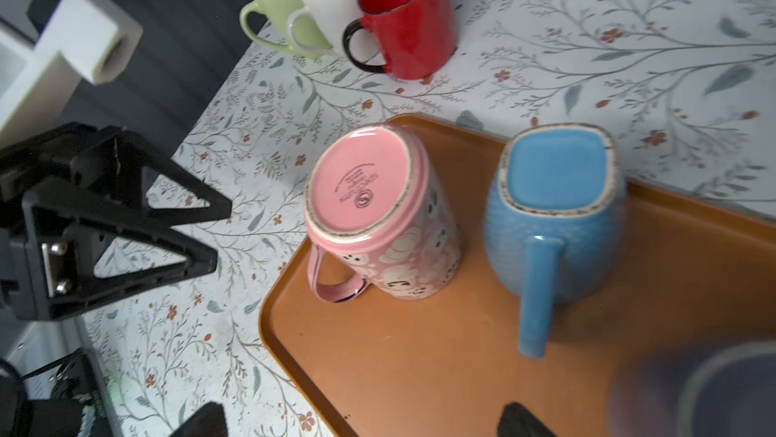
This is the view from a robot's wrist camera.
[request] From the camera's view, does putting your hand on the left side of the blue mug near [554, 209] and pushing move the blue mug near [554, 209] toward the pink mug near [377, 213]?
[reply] No.
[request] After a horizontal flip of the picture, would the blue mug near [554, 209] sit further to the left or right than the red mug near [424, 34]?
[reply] Left.
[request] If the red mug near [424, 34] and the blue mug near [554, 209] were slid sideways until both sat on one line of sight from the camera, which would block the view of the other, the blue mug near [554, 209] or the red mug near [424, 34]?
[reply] The blue mug.
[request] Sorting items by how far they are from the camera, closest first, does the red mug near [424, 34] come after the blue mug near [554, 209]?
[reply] Yes.
